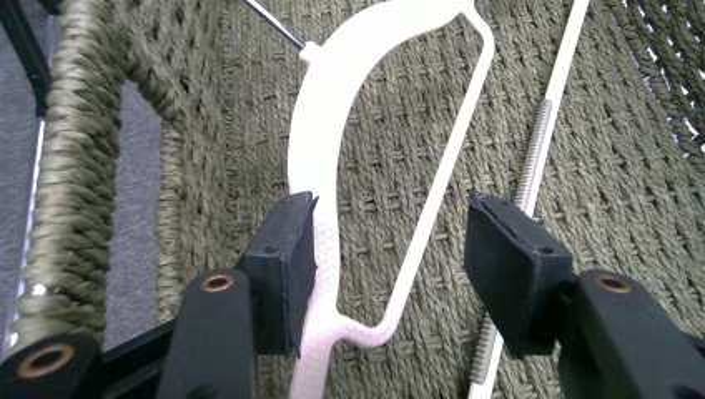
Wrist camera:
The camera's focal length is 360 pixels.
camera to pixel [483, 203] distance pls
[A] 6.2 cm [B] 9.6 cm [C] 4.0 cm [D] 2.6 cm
B
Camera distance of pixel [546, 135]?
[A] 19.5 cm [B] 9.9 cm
A
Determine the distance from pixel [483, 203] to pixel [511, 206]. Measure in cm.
0.7 cm
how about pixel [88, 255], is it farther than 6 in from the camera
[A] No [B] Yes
A
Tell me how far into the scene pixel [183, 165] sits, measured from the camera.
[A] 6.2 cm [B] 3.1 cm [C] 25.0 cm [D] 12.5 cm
D
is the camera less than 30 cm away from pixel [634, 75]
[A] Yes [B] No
A
